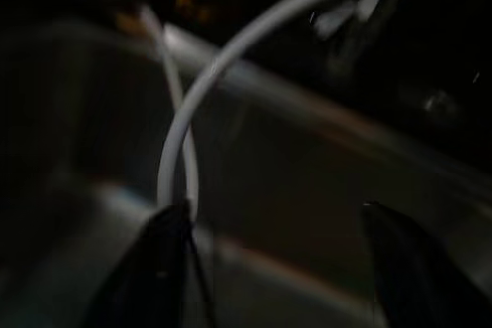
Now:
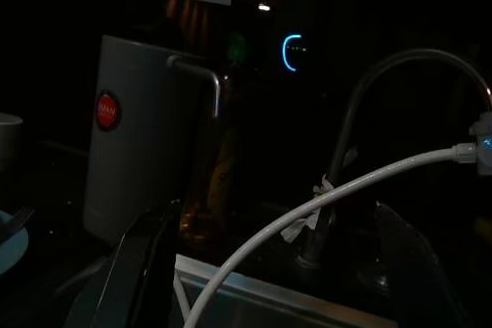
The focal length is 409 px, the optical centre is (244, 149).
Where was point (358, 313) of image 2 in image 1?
[395, 135]
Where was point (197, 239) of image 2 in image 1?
[201, 12]
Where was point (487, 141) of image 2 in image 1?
out of view
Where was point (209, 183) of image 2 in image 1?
out of view
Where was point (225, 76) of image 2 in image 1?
out of view
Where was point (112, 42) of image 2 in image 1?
out of view
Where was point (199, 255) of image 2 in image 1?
[202, 30]
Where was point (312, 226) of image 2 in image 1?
[364, 14]
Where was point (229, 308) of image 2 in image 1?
[234, 105]
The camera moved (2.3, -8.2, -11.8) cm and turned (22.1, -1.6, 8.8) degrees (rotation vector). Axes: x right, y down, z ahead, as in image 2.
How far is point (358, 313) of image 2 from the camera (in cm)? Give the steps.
In image 1: (395, 135)
Lens distortion: small
With the camera's turn undone = (395, 135) rotated by (-22.1, 1.6, -8.8) degrees = (425, 273)
Shift in x = 425 - 358 = 67 px
Pixels from centre = 425 - 244 = 181 px
Depth = (focal length * move right - pixels from centre * move ahead) / shift = (409 * 2.3 - 181 * (-11.8)) / 67 = (940.7 - (-2135.8)) / 67 = 3076.5 / 67 = 45.9 cm
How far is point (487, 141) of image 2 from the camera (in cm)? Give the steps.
In image 1: out of view, so can't triangulate
Depth ≈ 36.3 cm
